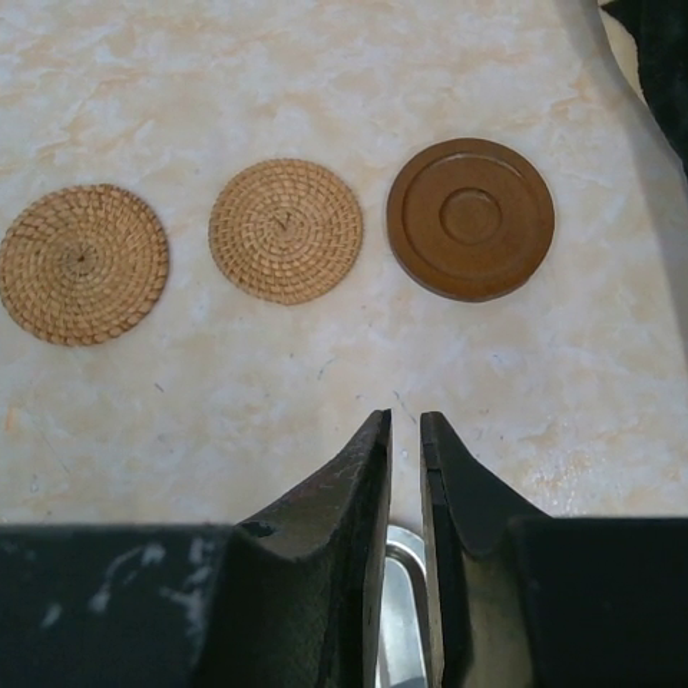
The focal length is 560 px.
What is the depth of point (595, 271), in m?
0.37
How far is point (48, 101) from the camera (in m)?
0.38
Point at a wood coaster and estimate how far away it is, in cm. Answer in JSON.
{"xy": [469, 204], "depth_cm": 36.7}
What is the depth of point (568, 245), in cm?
37.1
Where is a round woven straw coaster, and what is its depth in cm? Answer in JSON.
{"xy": [83, 257], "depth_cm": 35.5}
